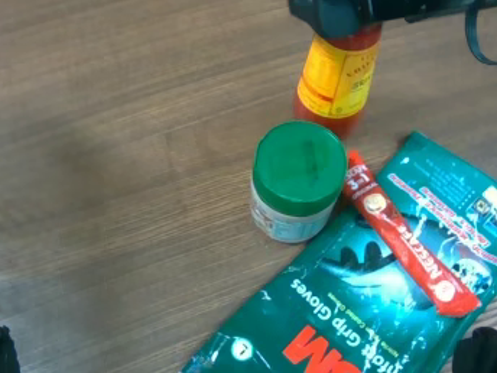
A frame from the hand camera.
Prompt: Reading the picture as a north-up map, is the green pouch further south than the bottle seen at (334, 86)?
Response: yes

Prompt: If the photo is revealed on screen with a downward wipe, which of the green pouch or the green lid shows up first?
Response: the green lid

